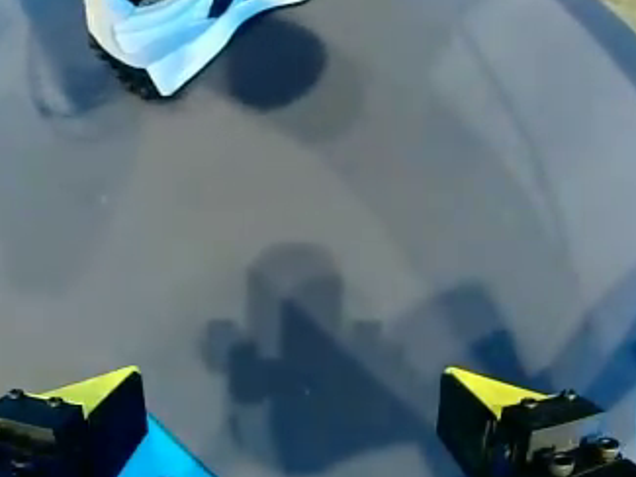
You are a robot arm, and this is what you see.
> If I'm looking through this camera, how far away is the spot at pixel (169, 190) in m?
About 0.313 metres.
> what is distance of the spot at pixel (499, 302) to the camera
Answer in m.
About 0.299 metres.
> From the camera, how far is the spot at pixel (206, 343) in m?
About 0.294 metres.
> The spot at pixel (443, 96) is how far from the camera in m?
About 0.327 metres.
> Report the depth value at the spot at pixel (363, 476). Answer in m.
About 0.277 metres.
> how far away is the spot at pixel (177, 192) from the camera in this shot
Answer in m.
About 0.313 metres.
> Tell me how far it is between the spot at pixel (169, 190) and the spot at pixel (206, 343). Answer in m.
About 0.123 metres.
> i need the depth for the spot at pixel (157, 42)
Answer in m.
About 0.272 metres.
